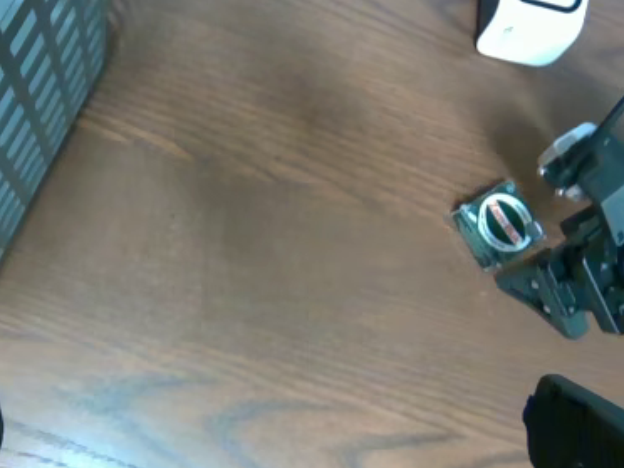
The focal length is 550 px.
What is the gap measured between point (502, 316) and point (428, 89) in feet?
0.777

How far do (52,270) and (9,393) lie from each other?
103 mm

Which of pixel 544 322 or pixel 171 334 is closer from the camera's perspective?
pixel 171 334

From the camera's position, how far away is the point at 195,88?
51.5 centimetres

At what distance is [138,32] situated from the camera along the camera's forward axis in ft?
1.689

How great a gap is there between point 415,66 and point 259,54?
0.539ft

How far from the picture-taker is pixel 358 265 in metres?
0.512

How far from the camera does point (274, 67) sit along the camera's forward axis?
53.9 cm

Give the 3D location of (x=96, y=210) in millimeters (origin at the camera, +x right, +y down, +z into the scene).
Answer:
(-192, -21, 468)

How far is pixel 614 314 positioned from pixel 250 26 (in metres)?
0.407

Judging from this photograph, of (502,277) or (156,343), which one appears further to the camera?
(502,277)

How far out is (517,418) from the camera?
0.515m

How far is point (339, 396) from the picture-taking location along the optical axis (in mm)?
482

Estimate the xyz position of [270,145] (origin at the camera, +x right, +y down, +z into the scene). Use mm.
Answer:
(-40, -85, 519)

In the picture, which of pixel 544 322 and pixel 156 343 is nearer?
pixel 156 343

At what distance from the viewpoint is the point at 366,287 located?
51.0cm

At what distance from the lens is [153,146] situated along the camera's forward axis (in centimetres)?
49.3

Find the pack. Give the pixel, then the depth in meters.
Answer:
(502,222), 0.527 meters
